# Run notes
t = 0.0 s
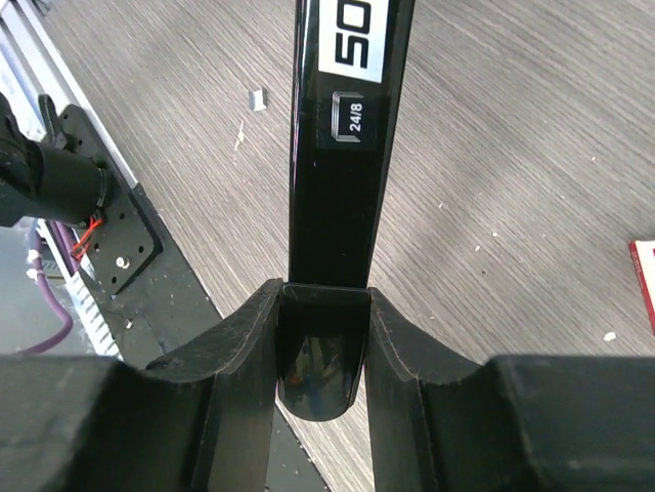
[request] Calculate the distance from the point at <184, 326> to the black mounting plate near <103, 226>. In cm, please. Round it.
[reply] Around 13 centimeters
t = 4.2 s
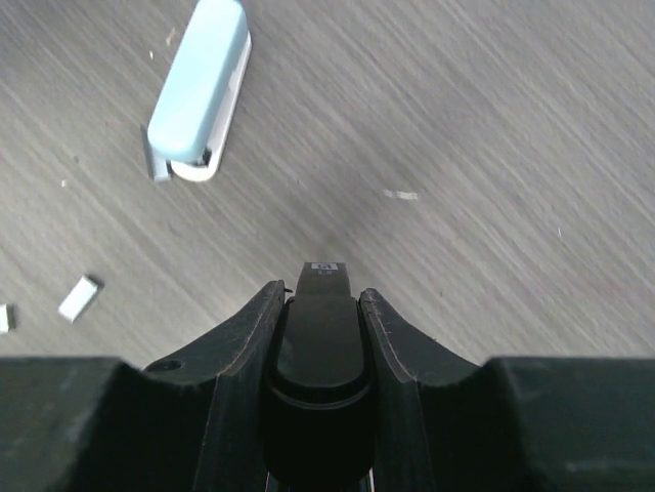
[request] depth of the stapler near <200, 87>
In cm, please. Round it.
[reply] Around 21 centimeters
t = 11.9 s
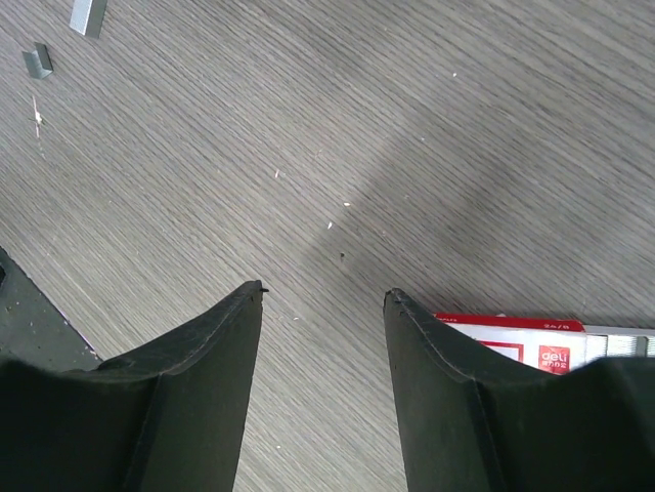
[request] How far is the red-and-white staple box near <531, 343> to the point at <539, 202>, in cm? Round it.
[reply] Around 5 centimeters
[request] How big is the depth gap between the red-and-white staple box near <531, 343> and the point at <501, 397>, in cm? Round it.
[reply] Around 10 centimeters
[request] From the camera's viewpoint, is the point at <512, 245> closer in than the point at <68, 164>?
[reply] Yes
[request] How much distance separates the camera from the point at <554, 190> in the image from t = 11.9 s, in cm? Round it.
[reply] Around 14 centimeters
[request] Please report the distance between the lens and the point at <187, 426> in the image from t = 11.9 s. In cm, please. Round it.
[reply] Around 7 centimeters
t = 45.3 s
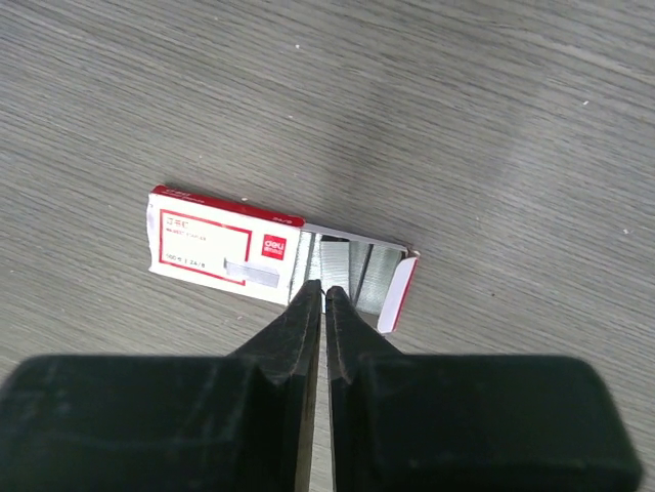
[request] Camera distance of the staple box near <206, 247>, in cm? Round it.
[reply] Around 18 centimeters
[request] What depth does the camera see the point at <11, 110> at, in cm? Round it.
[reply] Around 18 centimeters
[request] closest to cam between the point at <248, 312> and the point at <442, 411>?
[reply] The point at <442, 411>
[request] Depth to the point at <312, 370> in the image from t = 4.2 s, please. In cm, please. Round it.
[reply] Around 10 centimeters
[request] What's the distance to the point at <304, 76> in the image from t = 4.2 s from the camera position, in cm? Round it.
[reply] Around 27 centimeters
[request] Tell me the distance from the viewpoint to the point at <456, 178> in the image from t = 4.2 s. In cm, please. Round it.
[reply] Around 27 centimeters
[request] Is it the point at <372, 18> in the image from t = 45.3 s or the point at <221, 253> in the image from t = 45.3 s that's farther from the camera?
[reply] The point at <221, 253> in the image from t = 45.3 s
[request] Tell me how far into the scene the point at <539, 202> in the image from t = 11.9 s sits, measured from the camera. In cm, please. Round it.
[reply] Around 15 centimeters
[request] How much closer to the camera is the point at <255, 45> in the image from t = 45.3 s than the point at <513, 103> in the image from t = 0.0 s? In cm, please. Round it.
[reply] 9 centimeters
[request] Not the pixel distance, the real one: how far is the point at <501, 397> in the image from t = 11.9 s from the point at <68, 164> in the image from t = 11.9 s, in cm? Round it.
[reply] Around 27 centimeters
